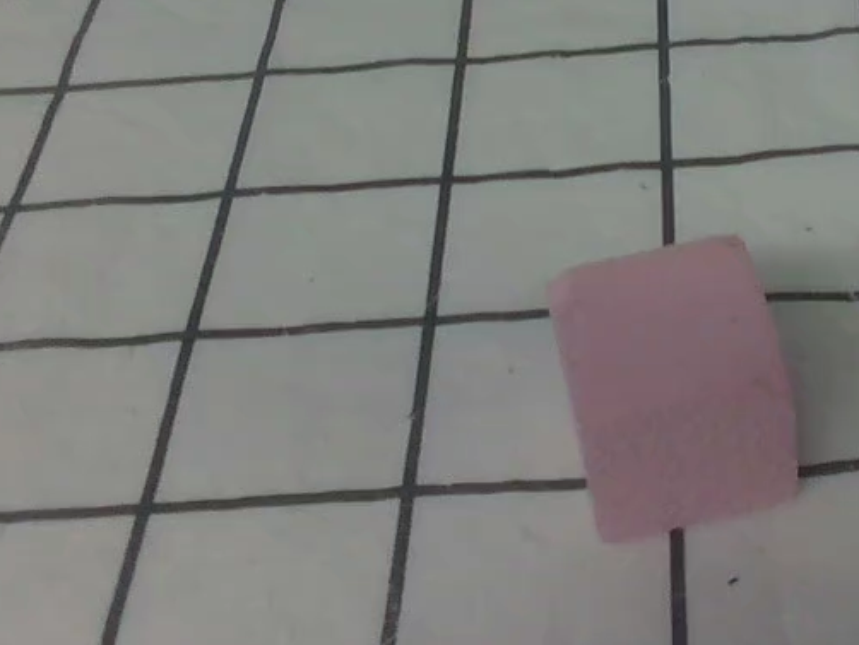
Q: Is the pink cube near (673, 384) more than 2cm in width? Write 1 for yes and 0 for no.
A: 1
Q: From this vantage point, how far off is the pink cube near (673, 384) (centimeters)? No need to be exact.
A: About 25cm.
